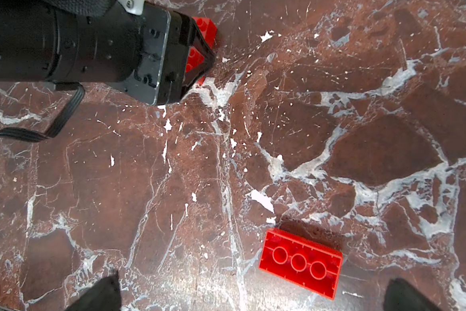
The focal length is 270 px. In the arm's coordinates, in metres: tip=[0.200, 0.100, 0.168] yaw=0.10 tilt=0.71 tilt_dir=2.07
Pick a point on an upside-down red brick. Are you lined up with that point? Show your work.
Upside-down red brick: at (300, 264)
Going straight down, the gripper lands at: (306, 228)
Gap right in the image ≈ -0.003 m
Gap up in the image ≈ -0.024 m
Image right, in the arm's axes = (cos(yaw), sin(yaw)) = (cos(0.10), sin(0.10)) = (0.995, 0.100)
Image up, in the arm's axes = (-sin(yaw), cos(yaw)) = (-0.100, 0.995)
Move = gap right × image right + gap up × image up = -0.003 × (0.995, 0.100) + (-0.024) × (-0.100, 0.995) = (-0.001, -0.024) m
Goal = tip + move = (0.200, 0.100) + (-0.001, -0.024) = (0.199, 0.076) m
Length of the move = √((-0.001)² + (-0.024)²) = 0.024 m
Lined up (within 0.02 m)? 0.024 ≥ 0.02, so no
